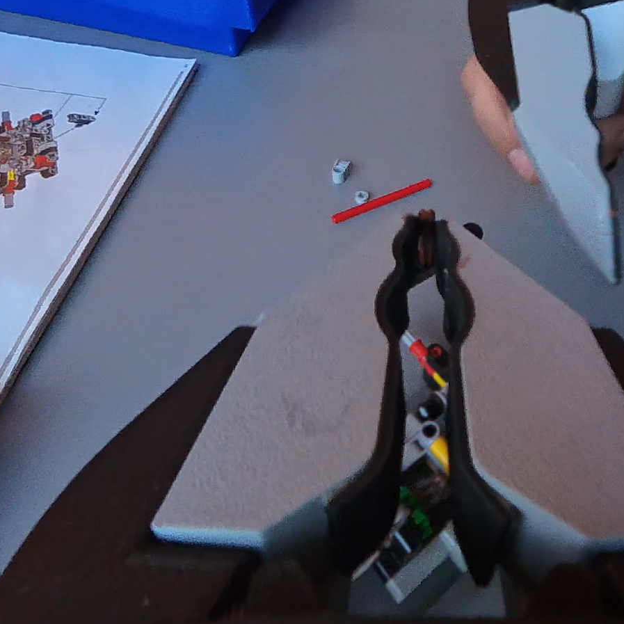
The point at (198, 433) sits 3.2 in from the camera.
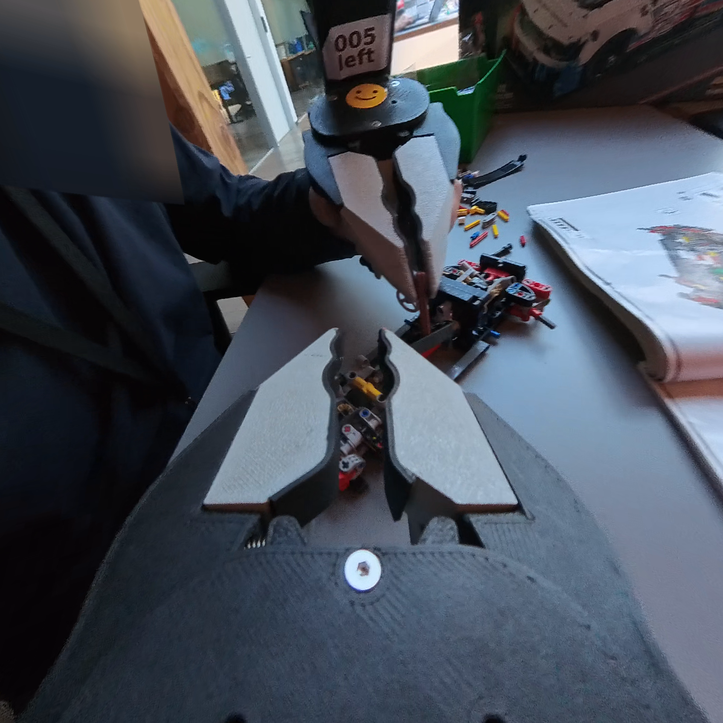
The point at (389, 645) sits 1.6 in from the camera.
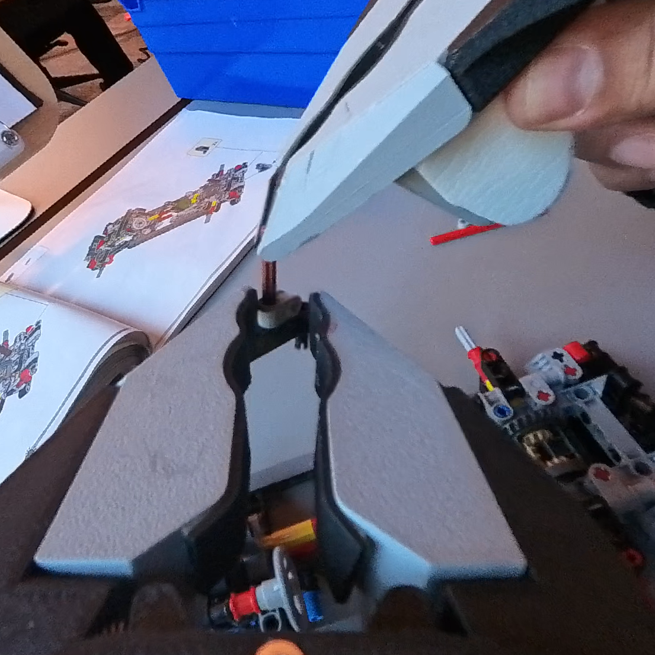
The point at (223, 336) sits 4.2 in from the camera.
